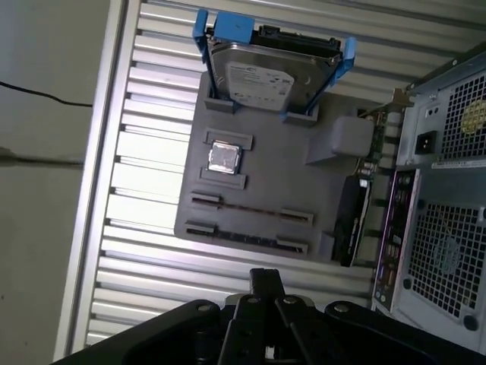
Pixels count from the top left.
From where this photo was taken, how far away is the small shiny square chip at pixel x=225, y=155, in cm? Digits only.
35.1
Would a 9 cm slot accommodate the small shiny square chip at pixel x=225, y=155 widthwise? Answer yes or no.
Yes
